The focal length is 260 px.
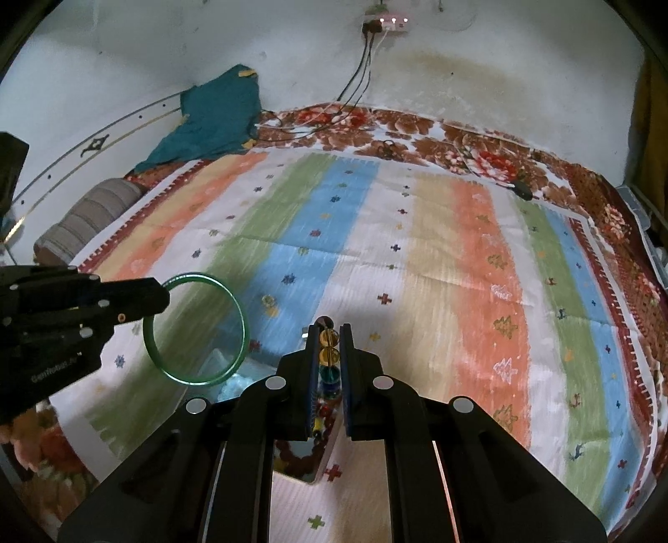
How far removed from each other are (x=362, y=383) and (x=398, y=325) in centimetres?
25.3

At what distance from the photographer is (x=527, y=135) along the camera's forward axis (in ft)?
2.188

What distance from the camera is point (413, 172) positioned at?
621 mm

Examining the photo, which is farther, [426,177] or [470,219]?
[426,177]

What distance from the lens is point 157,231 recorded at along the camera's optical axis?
1.562 ft

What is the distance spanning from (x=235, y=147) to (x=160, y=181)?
27.8 centimetres

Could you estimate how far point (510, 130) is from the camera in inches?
27.07

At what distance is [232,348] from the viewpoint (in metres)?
0.301

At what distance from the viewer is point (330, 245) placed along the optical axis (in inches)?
16.91

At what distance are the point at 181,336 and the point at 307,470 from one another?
0.238 metres

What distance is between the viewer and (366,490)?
181 mm

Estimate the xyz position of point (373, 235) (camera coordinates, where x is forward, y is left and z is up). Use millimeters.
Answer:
(443, -70, 65)

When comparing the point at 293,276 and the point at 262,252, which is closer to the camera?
the point at 293,276

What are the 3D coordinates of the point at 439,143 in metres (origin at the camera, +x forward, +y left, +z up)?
(0.719, -0.350, 0.427)

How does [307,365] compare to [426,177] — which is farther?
[426,177]

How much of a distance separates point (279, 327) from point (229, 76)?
44.79 inches

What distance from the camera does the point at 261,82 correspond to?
0.865 m

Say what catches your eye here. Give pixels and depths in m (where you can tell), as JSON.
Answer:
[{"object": "bead bracelet", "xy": [327, 355]}, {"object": "teal cloth", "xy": [208, 121], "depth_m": 0.772}]
